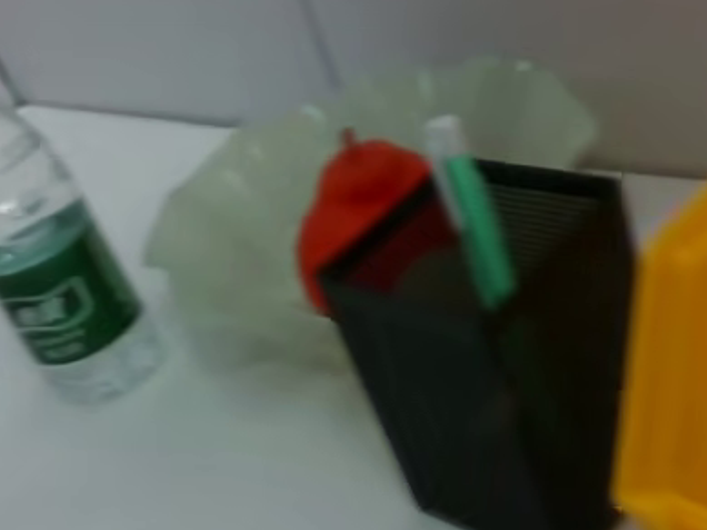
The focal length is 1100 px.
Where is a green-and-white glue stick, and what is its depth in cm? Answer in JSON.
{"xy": [469, 215], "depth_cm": 36.5}
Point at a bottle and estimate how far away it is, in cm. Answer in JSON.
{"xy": [31, 233], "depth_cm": 48.8}
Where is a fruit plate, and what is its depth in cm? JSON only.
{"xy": [222, 215], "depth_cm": 57.1}
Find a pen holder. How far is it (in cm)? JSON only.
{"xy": [513, 398], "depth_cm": 31.9}
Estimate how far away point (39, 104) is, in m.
0.943
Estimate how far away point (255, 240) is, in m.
0.576
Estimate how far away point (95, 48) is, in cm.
82.2
